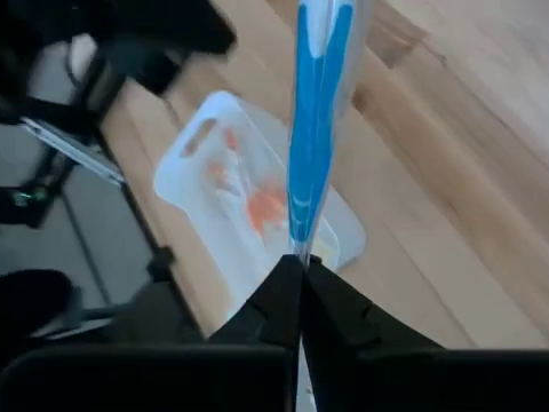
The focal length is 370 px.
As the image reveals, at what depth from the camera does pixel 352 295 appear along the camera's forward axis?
79 millimetres

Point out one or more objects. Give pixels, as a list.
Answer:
- light blue toothbrush [316,109]

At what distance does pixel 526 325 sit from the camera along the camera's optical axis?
278 millimetres

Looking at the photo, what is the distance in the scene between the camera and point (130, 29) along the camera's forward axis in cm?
16.5

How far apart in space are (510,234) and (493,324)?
72mm

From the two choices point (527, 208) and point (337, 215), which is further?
point (337, 215)

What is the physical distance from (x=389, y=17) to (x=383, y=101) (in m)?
0.073

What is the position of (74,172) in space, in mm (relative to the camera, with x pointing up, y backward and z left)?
(59, -644, 351)

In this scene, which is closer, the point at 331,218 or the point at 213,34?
the point at 213,34

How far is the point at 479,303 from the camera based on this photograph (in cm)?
29.5

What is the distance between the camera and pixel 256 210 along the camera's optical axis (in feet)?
1.352

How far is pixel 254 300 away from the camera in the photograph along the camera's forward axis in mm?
75

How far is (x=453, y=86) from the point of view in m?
0.302

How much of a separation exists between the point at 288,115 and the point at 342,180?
92mm

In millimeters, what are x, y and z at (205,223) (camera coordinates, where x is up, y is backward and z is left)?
(-22, -448, 84)

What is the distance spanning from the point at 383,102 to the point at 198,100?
236 millimetres

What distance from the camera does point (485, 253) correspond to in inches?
11.50

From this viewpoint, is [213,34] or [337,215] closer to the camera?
[213,34]
